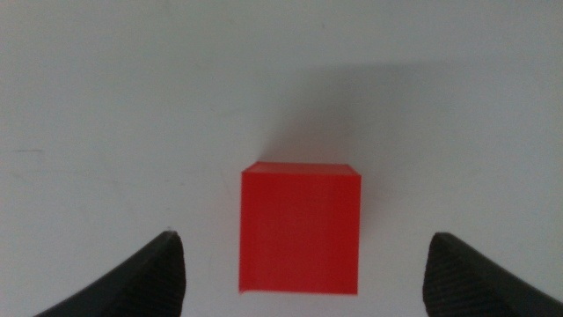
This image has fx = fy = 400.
How far ahead of the fingertips, along the approach axis, is the red cube at pixel (300,199)?
Answer:
Approx. 4.7 cm.
